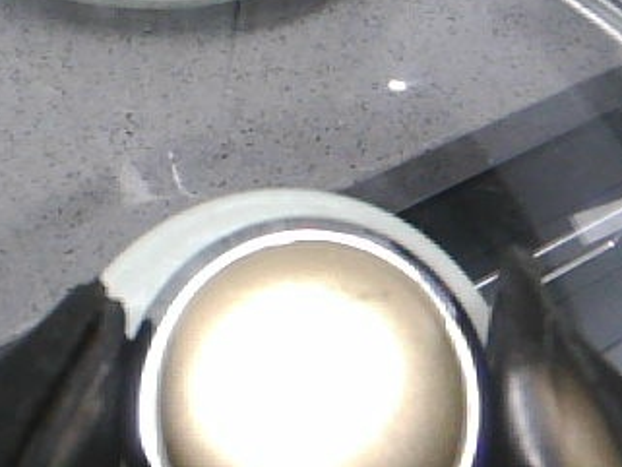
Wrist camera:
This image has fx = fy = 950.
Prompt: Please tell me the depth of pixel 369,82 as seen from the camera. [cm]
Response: About 37 cm

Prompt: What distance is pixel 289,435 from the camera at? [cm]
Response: About 11 cm

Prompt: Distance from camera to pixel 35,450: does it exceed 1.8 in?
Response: Yep

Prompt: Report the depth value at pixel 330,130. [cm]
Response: About 36 cm

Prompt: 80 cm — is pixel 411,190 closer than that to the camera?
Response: Yep

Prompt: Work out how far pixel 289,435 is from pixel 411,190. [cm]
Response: About 26 cm

